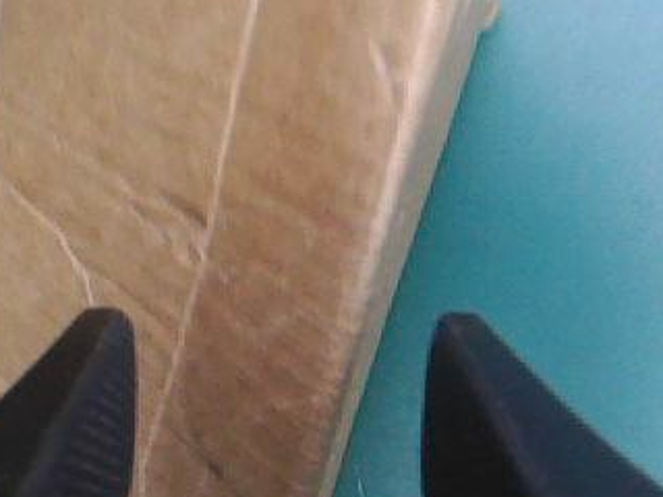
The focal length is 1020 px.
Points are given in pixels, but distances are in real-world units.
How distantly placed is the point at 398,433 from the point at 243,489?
0.100 meters

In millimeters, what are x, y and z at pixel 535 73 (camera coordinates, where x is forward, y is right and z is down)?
(228, 45, -39)

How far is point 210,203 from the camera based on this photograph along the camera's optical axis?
155mm

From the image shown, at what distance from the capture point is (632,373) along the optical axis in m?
0.234

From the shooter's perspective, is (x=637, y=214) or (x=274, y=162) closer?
(x=274, y=162)

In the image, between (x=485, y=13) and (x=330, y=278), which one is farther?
(x=485, y=13)

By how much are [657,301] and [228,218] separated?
0.117 meters

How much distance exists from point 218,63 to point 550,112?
10.1 centimetres

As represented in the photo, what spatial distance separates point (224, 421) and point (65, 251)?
51mm

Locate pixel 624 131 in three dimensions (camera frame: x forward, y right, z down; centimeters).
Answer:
(22.6, 6.4, -2.6)

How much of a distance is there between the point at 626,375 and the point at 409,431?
50mm

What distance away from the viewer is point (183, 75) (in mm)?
159

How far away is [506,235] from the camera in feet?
0.771

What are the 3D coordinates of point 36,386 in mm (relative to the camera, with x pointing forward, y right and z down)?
(98, -28, 13)

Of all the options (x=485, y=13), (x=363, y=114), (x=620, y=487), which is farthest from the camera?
(x=485, y=13)

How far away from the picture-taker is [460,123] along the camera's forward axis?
23.3 centimetres

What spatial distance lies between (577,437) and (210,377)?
0.073m

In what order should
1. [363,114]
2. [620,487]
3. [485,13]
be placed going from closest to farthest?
[620,487]
[363,114]
[485,13]

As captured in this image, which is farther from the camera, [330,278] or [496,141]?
[496,141]

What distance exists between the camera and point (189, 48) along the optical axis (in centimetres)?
15.8

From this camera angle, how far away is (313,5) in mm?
138

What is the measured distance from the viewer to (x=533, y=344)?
9.34 inches

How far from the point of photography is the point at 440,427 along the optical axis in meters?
0.114
